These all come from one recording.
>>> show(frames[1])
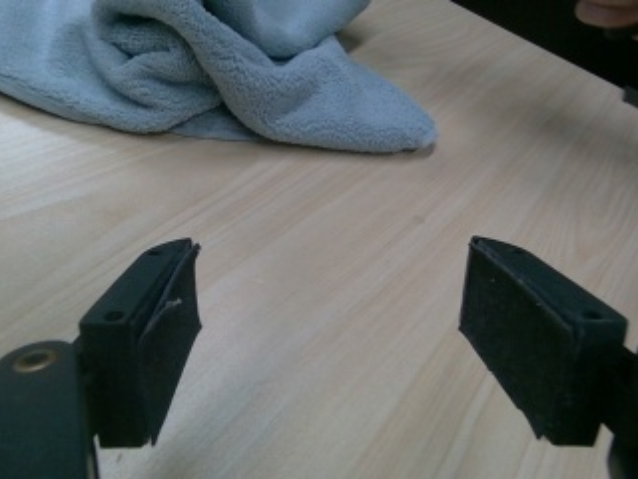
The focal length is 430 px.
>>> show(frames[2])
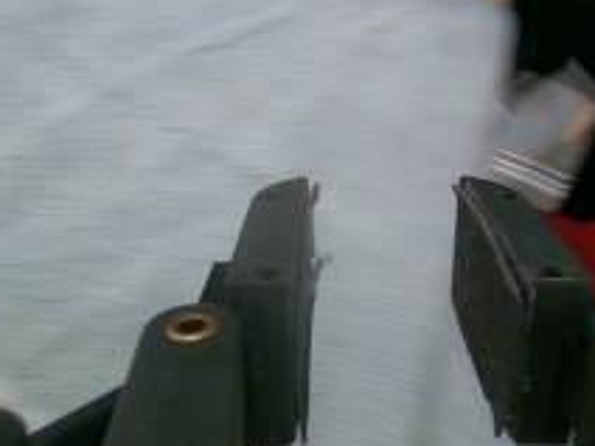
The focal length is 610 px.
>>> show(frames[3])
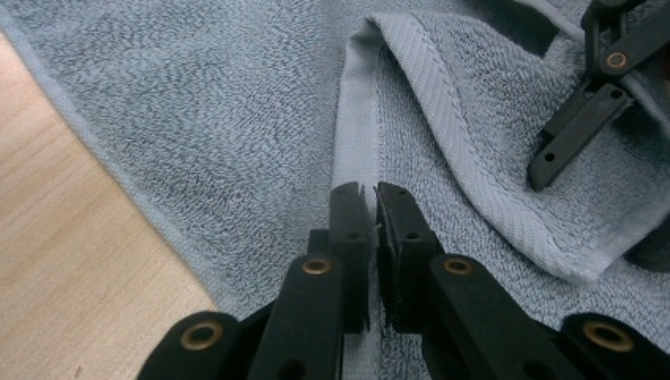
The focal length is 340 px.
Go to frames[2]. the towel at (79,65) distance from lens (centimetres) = 23.0
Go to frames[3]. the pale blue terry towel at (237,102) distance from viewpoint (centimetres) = 11.9
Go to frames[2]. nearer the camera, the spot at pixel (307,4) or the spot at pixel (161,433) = spot at pixel (161,433)
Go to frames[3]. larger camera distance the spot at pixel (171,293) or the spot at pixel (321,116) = spot at pixel (321,116)
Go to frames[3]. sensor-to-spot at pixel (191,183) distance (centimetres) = 9.9
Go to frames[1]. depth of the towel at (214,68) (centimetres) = 20.4
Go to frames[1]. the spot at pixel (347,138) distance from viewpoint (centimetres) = 25.1
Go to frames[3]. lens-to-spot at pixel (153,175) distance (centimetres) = 9.9
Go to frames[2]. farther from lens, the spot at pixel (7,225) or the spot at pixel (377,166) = spot at pixel (377,166)
